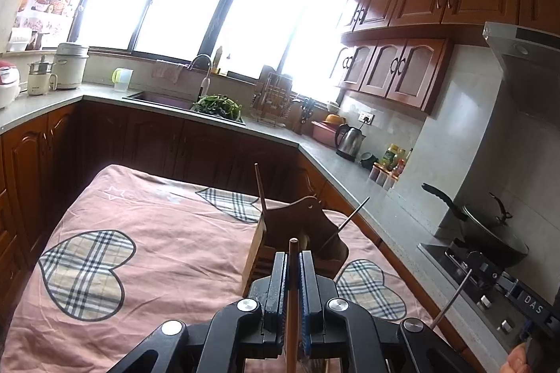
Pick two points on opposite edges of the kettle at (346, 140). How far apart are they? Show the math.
Actual size ~ 19.7 cm
Opposite edges: (334, 135), (360, 147)
Size in pixels = sqrt((360 - 334)**2 + (147 - 135)**2) = 29 px
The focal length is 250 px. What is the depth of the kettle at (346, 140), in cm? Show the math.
Distance from the camera = focal length * actual size / size in pixels = 250 * 19.7 / 29 = 169.8 cm
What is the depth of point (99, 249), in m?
0.33
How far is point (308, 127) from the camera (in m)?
1.92
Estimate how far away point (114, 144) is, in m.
1.18
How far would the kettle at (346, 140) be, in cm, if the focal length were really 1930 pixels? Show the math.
Distance from the camera = focal length * actual size / size in pixels = 1930 * 19.7 / 29 = 1311.1 cm
